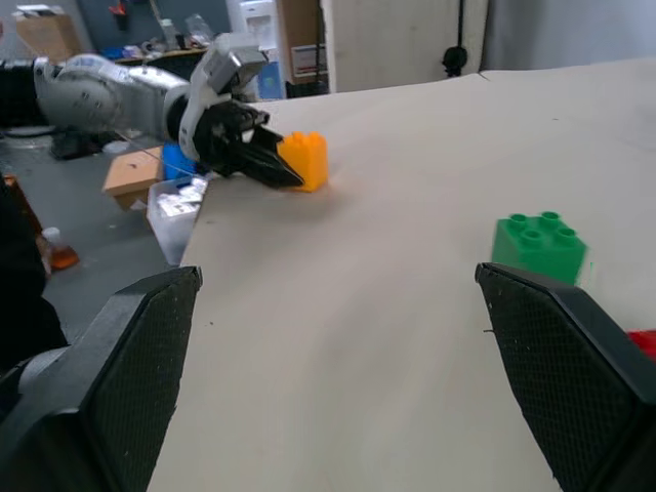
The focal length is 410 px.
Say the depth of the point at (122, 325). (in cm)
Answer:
6.8 cm
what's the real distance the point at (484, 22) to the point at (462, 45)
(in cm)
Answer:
7.7 cm
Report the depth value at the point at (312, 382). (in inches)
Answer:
7.1 in
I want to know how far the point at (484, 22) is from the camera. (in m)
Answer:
1.038 m
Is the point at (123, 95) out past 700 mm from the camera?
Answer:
nope
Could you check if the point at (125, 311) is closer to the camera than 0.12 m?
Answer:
yep
